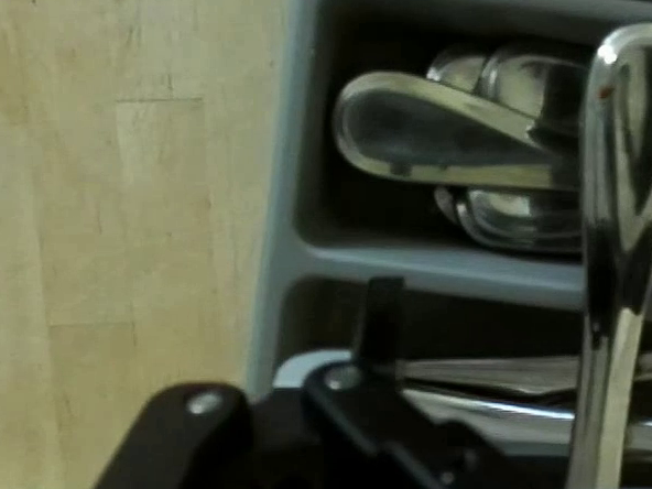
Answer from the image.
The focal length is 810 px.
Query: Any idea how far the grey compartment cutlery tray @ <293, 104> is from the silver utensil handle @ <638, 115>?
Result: About 2.9 in.
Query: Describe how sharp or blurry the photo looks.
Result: slightly blurry and grainy
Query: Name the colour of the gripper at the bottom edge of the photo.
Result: black
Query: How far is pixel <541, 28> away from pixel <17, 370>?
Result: About 6.6 in.
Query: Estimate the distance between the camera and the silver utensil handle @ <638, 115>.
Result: About 6.4 in.
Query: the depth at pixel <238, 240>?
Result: About 9.0 in.
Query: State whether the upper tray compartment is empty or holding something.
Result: holding utensils
